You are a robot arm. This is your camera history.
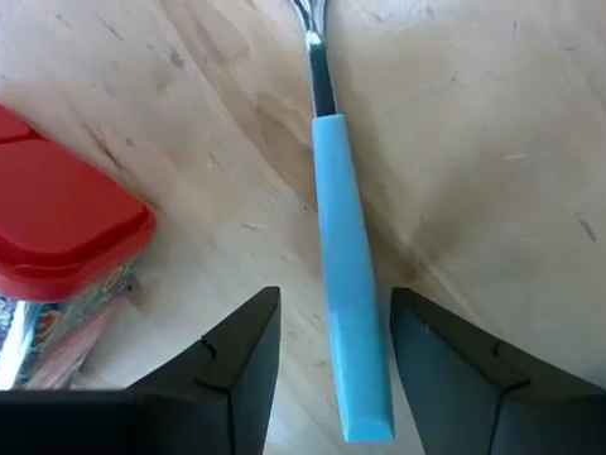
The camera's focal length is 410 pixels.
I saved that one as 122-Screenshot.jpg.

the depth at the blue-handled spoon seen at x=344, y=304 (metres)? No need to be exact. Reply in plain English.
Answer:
The range from the camera to the blue-handled spoon seen at x=344, y=304 is 0.10 m.
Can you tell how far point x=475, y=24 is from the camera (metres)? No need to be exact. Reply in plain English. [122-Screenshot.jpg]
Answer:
The estimated depth of point x=475, y=24 from the camera is 0.09 m.
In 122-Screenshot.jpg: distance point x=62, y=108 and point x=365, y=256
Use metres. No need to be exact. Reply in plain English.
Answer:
The estimated distance from point x=365, y=256 to point x=62, y=108 is 0.09 m.
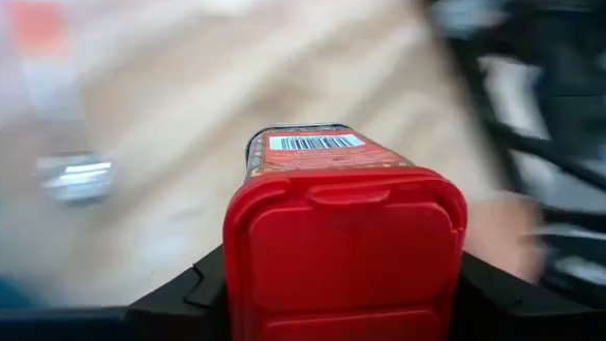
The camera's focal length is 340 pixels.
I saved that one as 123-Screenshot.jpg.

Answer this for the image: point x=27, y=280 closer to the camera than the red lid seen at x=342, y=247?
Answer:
No
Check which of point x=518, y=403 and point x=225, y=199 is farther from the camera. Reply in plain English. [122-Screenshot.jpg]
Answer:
Between point x=518, y=403 and point x=225, y=199, the greater distance from the camera belongs to point x=225, y=199.
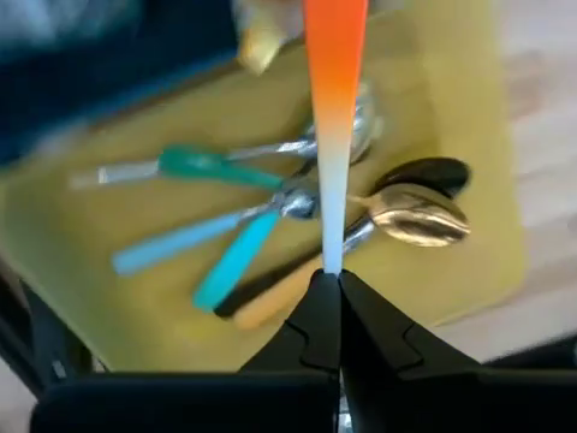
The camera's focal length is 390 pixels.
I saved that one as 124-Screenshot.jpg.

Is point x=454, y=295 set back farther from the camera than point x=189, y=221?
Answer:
Yes
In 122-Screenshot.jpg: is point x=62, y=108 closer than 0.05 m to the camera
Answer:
No
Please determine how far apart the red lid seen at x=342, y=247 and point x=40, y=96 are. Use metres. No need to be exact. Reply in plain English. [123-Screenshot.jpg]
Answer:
In the real scene, the red lid seen at x=342, y=247 and point x=40, y=96 are separated by 0.31 m, point to point.
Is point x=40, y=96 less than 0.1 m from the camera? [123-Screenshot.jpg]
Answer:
No
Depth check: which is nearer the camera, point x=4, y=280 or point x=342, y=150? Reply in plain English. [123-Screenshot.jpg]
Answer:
Depth-wise, of point x=4, y=280 and point x=342, y=150, the nearer is point x=342, y=150.
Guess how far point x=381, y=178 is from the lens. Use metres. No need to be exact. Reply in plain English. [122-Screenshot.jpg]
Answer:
Relative to the camera, point x=381, y=178 sits at a depth of 0.10 m.
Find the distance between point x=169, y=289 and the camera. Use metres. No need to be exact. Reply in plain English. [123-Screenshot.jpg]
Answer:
Point x=169, y=289 appears at a camera distance of 0.06 m.
